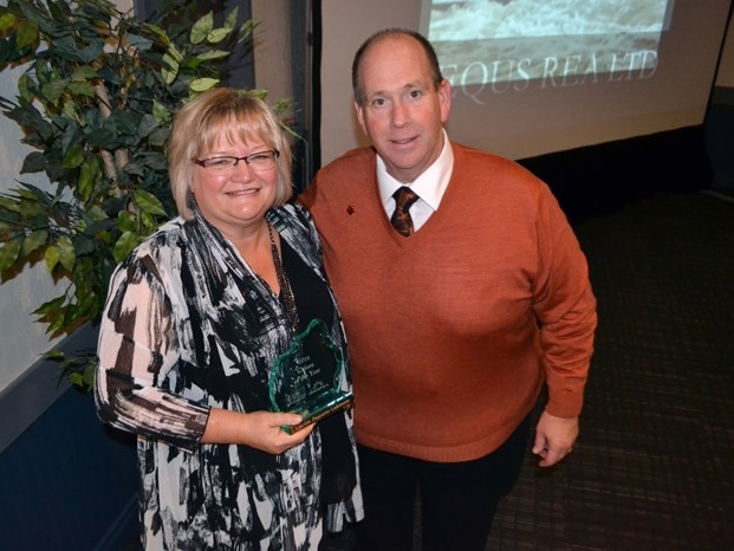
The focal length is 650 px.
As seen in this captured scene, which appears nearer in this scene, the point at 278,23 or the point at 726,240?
the point at 278,23

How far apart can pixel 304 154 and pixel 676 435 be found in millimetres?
2215

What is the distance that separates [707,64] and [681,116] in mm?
437

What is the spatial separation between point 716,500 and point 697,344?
1237 mm

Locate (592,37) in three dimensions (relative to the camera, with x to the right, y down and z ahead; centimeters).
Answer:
(157, -165, 453)

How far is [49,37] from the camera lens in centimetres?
128

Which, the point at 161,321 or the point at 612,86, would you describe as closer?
the point at 161,321

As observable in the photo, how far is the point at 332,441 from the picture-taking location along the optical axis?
1557mm

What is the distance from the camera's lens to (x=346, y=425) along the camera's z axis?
1.57 meters

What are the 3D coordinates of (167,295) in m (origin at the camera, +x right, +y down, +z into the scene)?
(-0.38, 0.04, 1.23)

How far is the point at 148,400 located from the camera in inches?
48.0

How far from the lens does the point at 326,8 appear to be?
3.02 metres

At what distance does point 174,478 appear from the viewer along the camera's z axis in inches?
55.7

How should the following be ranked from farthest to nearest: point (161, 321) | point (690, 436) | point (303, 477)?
point (690, 436) → point (303, 477) → point (161, 321)

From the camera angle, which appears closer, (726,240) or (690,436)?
(690,436)

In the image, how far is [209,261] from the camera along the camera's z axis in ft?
4.27

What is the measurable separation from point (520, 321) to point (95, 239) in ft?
3.24

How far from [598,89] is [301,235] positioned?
3.99 meters

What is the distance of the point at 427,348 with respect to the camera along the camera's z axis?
1438 millimetres

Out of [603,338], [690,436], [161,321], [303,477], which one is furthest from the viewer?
[603,338]

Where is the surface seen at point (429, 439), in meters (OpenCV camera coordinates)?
(0.15, 0.39, 1.54)

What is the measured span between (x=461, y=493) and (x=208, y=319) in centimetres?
80

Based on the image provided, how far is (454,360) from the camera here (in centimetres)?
146
